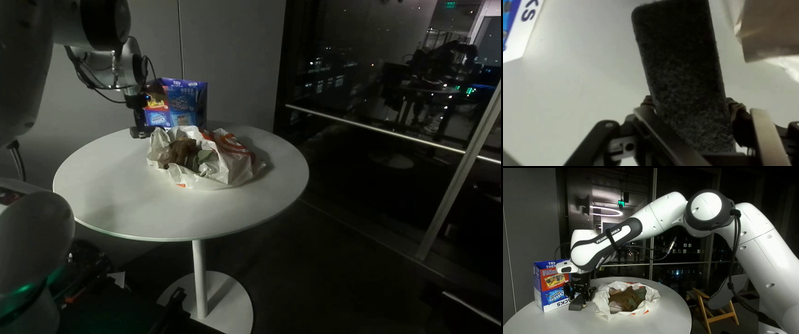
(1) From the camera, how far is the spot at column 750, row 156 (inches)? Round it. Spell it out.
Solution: four inches
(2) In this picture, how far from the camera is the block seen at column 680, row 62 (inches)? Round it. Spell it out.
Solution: five inches
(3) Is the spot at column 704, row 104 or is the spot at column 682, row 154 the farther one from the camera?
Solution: the spot at column 704, row 104
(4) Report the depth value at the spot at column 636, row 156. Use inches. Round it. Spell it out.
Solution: five inches
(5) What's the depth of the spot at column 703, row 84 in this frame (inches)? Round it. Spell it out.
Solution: five inches
